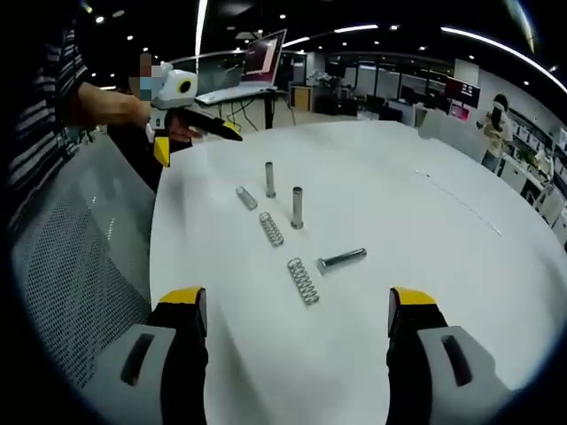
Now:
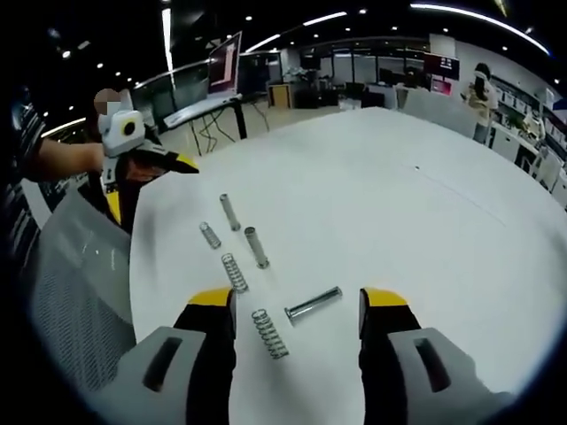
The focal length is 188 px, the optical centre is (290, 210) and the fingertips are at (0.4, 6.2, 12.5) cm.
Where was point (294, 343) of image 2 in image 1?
[324, 291]
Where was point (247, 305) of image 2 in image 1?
[283, 256]
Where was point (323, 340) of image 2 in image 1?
[351, 290]
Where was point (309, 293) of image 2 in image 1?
[339, 250]
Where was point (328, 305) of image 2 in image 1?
[356, 262]
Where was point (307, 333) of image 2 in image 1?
[337, 283]
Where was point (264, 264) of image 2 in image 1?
[298, 225]
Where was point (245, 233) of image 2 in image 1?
[294, 191]
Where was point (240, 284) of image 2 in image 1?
[277, 238]
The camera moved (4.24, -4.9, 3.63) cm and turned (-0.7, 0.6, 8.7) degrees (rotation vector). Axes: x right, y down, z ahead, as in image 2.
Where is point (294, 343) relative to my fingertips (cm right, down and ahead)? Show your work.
In image 1: (324, 291)
Lens distortion: too large to triangulate
Depth by eye ≈ 14.2 cm
Right of the camera ≈ 0.4 cm
Down from the camera ≈ 12.4 cm
Offset = (right, down, depth) - fingertips = (0.4, 12.4, 14.2) - (0.4, 6.2, 12.5) = (0.0, 6.2, 1.7) cm
If I closed now, would that point be between the fingertips? no
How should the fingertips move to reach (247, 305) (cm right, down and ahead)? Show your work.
In image 1: (283, 256)
Lens distortion: too large to triangulate
Depth by eye ≈ 17.7 cm
Right of the camera ≈ -4.5 cm
Down from the camera ≈ 10.1 cm
Offset = (right, down, depth) - fingertips = (-4.5, 10.1, 17.7) - (0.4, 6.2, 12.5) = (-4.9, 3.9, 5.2) cm
If I closed now, would that point be between the fingertips? no
